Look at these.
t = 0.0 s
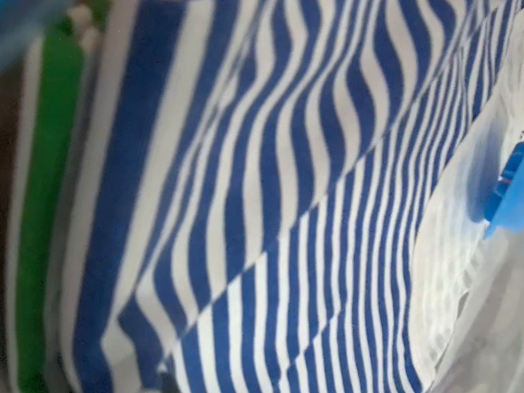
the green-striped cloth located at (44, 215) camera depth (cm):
8
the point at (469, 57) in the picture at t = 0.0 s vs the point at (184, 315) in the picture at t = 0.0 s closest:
point at (184, 315) in the picture at t = 0.0 s
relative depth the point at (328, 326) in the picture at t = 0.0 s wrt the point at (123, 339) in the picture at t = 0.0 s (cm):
9
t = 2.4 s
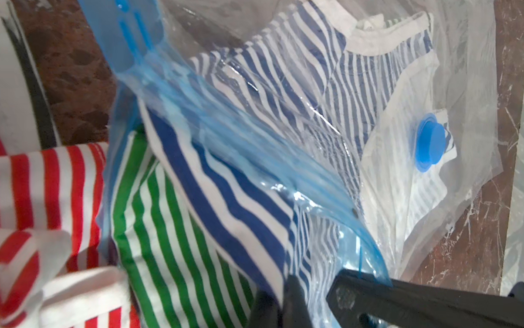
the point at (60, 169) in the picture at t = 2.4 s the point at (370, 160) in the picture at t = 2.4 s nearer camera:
point at (60, 169) in the picture at t = 2.4 s
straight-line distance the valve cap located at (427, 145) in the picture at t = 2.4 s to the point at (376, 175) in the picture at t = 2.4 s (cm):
7
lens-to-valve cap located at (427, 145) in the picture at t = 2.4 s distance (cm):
27
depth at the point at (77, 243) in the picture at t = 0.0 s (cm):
8
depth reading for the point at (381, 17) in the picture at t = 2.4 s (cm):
24
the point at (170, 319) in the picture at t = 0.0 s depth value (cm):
10
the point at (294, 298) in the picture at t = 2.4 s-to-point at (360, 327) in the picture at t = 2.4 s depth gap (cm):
5
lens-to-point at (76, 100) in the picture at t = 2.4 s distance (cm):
14
